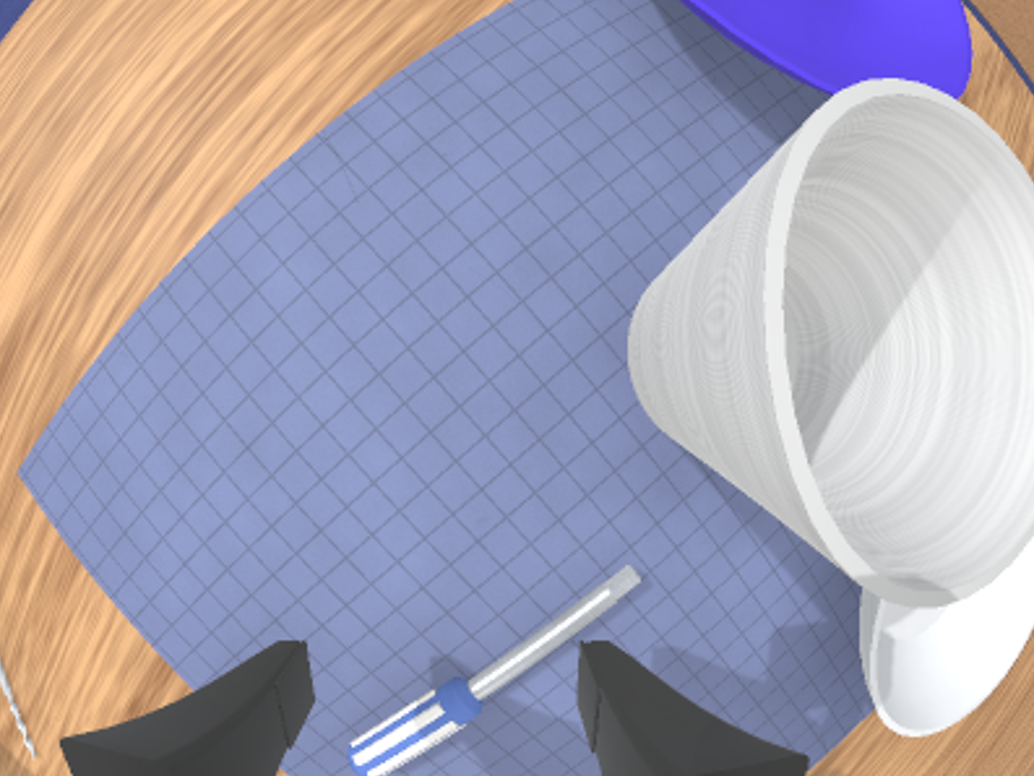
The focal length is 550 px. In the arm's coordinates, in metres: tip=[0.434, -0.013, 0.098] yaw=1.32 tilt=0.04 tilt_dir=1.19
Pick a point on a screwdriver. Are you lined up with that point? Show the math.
Screwdriver: pixel (467, 696)
Going straight down, the gripper lands at: (445, 598)
Gap right in the image ≈ 0.006 m
Gap up in the image ≈ -0.029 m
Image right, in the arm's axes = (cos(yaw), sin(yaw)) = (cos(1.32), sin(1.32)) = (0.248, 0.969)
Image up, in the arm's axes = (-sin(yaw), cos(yaw)) = (-0.969, 0.248)
Move = gap right * image right + gap up * image up = 0.006 * (0.248, 0.969) + (-0.029) * (-0.969, 0.248) = (0.030, -0.001) m
Goal = tip + move = (0.434, -0.013) + (0.030, -0.001) = (0.464, -0.014) m
Length of the move = sqrt(0.030^2 + (-0.001)^2) = 0.030 m
Lined up (within 0.02 m)? 0.030 >= 0.02, so no
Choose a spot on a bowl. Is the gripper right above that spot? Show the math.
Bowl: pixel (954, 641)
Going straight down, the gripper lands at: (445, 598)
Gap right in the image ≈ 0.219 m
Gap up in the image ≈ -0.042 m
Image right, in the arm's axes = (cos(yaw), sin(yaw)) = (cos(1.32), sin(1.32)) = (0.248, 0.969)
Image up, in the arm's axes = (-sin(yaw), cos(yaw)) = (-0.969, 0.248)
Move = gap right * image right + gap up * image up = 0.219 * (0.248, 0.969) + (-0.042) * (-0.969, 0.248) = (0.095, 0.202) m
Goal = tip + move = (0.434, -0.013) + (0.095, 0.202) = (0.529, 0.189) m
Length of the move = sqrt(0.095^2 + 0.202^2) = 0.223 m
Lined up (within 0.02 m)? 0.223 >= 0.02, so no
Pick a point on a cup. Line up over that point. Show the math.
Cup: pixel (876, 345)
Going straight down, the gripper lands at: (445, 598)
Gap right in the image ≈ 0.122 m
Gap up in the image ≈ 0.079 m
Image right, in the arm's axes = (cos(yaw), sin(yaw)) = (cos(1.32), sin(1.32)) = (0.248, 0.969)
Image up, in the arm's axes = (-sin(yaw), cos(yaw)) = (-0.969, 0.248)
Move = gap right * image right + gap up * image up = 0.122 * (0.248, 0.969) + 0.079 * (-0.969, 0.248) = (-0.046, 0.138) m
Goal = tip + move = (0.434, -0.013) + (-0.046, 0.138) = (0.388, 0.125) m
Length of the move = sqrt((-0.046)^2 + 0.138^2) = 0.145 m
Already lined up (within 0.02 m)? 0.145 >= 0.02, so no
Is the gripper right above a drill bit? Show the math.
Drill bit: pixel (6, 691)
Going straight down, the gripper lands at: (445, 598)
Gap right in the image ≈ -0.201 m
Gap up in the image ≈ -0.057 m
Image right, in the arm's axes = (cos(yaw), sin(yaw)) = (cos(1.32), sin(1.32)) = (0.248, 0.969)
Image up, in the arm's axes = (-sin(yaw), cos(yaw)) = (-0.969, 0.248)
Move = gap right * image right + gap up * image up = -0.201 * (0.248, 0.969) + (-0.057) * (-0.969, 0.248) = (0.005, -0.209) m
Goal = tip + move = (0.434, -0.013) + (0.005, -0.209) = (0.439, -0.222) m
Length of the move = sqrt(0.005^2 + (-0.209)^2) = 0.209 m
Lined up (within 0.02 m)? 0.209 >= 0.02, so no
